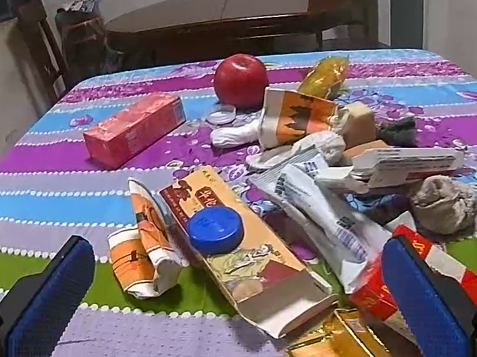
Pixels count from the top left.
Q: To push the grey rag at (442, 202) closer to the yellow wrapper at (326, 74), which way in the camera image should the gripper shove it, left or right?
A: left
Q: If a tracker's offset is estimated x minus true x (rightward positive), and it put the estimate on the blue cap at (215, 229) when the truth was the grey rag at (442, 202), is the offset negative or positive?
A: negative
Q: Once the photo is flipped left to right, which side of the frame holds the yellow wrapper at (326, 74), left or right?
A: left
